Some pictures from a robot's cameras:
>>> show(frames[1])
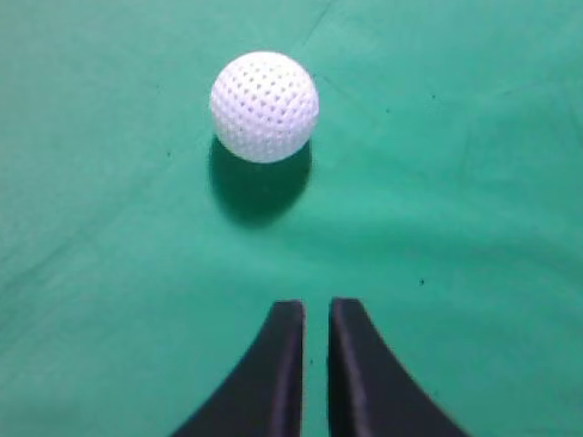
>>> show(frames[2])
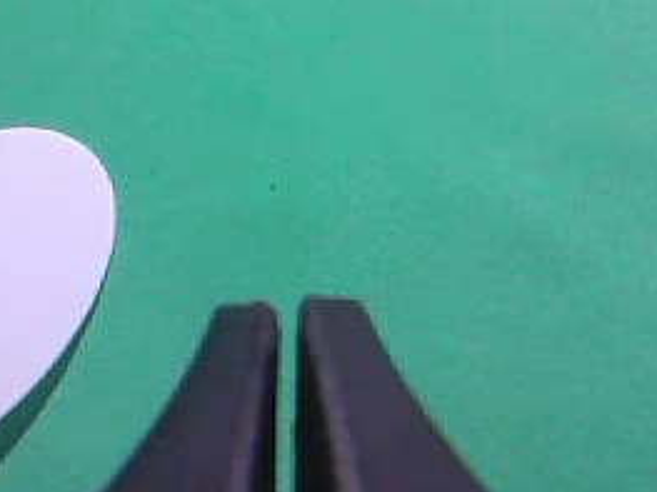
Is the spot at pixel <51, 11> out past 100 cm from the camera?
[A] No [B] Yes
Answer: [A]
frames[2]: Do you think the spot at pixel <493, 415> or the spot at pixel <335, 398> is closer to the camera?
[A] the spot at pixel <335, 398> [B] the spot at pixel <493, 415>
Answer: [A]
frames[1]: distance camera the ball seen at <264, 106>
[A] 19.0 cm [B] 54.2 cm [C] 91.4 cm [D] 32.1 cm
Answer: [A]
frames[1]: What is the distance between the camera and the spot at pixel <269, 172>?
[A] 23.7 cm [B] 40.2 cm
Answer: [A]
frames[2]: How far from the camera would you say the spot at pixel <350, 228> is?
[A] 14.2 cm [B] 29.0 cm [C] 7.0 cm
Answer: [B]
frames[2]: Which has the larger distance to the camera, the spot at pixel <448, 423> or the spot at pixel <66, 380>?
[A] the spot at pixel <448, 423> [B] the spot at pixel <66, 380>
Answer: [B]
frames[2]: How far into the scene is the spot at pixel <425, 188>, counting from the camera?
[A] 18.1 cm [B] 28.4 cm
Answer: [B]
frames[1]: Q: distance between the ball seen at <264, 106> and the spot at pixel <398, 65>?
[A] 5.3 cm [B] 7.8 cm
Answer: [B]
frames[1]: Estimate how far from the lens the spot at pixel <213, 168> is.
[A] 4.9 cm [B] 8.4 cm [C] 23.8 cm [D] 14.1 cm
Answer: [C]
